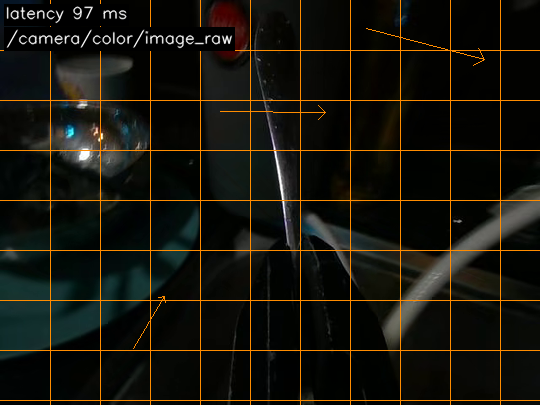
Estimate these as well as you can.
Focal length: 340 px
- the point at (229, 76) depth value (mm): 261
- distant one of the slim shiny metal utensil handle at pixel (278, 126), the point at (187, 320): point at (187, 320)
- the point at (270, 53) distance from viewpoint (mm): 119
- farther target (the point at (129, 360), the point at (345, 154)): point at (345, 154)
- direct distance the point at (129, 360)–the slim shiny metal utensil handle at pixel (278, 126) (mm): 194
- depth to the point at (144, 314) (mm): 238
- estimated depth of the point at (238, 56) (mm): 247
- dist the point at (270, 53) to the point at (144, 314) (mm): 199
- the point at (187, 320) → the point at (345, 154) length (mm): 204
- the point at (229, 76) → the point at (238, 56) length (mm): 19
